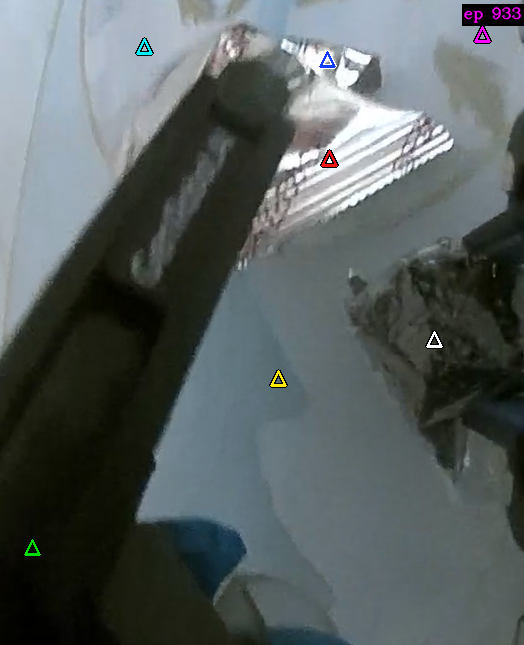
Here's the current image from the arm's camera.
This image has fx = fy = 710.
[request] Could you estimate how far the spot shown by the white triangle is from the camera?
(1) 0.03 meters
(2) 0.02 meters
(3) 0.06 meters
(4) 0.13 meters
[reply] 4
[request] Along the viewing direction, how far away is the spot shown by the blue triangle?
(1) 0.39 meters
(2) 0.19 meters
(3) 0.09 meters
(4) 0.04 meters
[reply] 2
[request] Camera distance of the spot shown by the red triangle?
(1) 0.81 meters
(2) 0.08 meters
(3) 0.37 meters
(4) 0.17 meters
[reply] 4
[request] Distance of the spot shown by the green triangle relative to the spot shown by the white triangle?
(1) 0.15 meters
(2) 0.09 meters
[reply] 2
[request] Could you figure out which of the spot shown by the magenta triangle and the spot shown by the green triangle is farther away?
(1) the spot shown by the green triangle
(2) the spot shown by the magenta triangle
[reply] 2
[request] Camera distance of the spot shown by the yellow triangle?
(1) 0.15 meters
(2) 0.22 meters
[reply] 2
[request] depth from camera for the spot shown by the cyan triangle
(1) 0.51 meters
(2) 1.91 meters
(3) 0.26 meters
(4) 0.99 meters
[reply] 3
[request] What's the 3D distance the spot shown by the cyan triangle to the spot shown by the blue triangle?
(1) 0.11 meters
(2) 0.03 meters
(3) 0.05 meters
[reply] 1
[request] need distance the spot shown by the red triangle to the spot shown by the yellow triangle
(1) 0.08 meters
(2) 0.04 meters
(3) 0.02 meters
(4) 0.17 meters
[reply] 1
